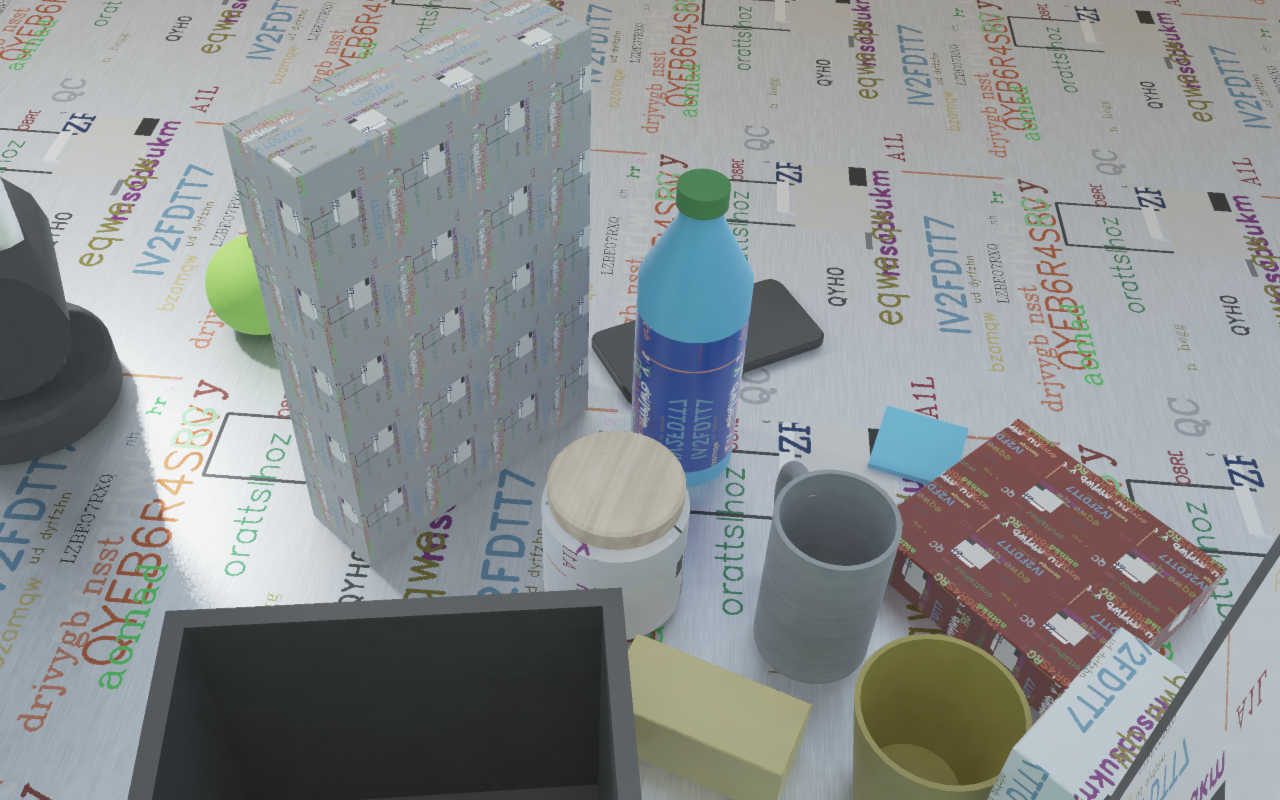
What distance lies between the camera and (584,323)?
32.43 inches

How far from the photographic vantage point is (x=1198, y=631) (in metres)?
0.775

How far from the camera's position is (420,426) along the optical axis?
74.8cm

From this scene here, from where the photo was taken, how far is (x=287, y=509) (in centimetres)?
81.5

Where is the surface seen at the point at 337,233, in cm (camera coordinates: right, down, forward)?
(-14.5, -8.0, 61.3)

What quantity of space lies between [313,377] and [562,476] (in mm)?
145

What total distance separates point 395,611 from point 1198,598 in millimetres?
478

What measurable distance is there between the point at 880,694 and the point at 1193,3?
0.956m

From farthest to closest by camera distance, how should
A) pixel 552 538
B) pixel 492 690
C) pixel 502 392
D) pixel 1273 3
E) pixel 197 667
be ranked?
1. pixel 1273 3
2. pixel 502 392
3. pixel 552 538
4. pixel 492 690
5. pixel 197 667

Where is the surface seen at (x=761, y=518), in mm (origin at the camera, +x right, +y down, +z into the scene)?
(78, 76, 824)

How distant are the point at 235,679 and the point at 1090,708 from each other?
38.0cm

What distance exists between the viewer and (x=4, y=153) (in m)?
1.064

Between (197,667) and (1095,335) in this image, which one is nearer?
(197,667)

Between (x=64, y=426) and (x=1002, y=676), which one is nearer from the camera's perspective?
(x=1002, y=676)

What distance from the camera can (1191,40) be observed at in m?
1.260

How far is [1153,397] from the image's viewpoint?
913 mm

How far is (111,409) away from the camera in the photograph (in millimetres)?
869
